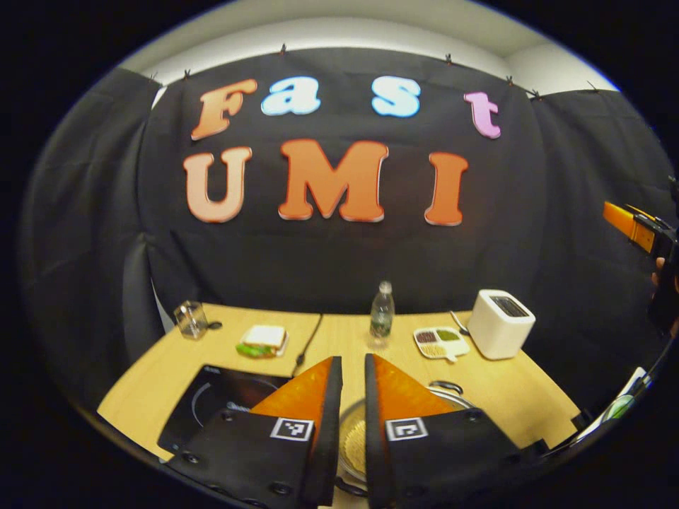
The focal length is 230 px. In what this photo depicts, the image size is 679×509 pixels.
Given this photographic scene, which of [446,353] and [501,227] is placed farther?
[501,227]

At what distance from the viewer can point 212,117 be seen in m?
0.595

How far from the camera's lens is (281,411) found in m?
0.068

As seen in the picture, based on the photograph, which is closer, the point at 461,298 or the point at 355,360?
the point at 355,360

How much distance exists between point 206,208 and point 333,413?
859 millimetres

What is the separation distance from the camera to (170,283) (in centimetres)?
81.7

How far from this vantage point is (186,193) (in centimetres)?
70.1

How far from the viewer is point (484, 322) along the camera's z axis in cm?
48.3

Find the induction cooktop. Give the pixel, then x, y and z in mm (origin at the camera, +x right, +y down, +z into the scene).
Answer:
(216,403), at (-226, 301, 277)

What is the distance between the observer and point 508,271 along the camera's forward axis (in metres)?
0.695

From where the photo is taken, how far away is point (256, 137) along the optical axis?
0.620 meters

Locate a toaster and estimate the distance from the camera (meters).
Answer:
[500,323], 0.399 meters

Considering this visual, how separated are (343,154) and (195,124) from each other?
619mm

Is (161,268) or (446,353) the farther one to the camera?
(161,268)

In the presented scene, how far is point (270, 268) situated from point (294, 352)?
1.161ft

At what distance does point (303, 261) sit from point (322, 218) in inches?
6.92

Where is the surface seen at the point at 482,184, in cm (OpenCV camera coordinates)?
(46.5, -26.7, 60.5)

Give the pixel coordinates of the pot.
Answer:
(358,442)

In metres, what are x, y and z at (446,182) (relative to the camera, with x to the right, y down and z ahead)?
(0.333, -0.260, 0.619)

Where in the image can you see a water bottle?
[382,314]

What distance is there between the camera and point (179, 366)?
0.400 metres

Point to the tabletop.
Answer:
[520, 399]
